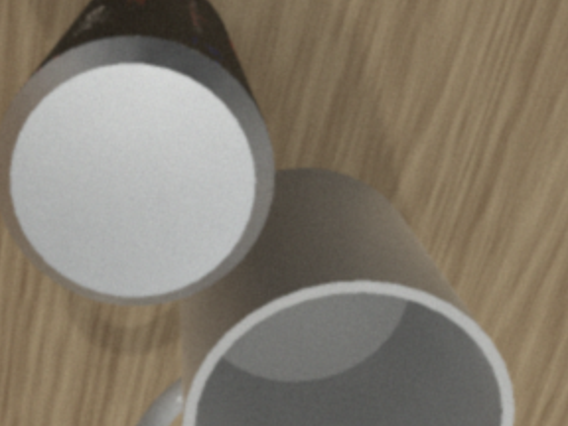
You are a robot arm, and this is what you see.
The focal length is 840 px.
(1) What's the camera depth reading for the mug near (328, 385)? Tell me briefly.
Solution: 12.5 in or so.
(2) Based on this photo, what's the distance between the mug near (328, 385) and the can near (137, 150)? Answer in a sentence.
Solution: I'd say 7.4 in.
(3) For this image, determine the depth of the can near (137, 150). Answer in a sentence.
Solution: That's 5.9 in.
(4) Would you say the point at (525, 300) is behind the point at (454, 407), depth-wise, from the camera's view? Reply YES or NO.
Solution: YES
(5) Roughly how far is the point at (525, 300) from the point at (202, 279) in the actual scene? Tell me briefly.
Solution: Around 7.7 in, point to point.
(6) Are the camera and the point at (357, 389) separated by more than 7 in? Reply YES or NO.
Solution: YES
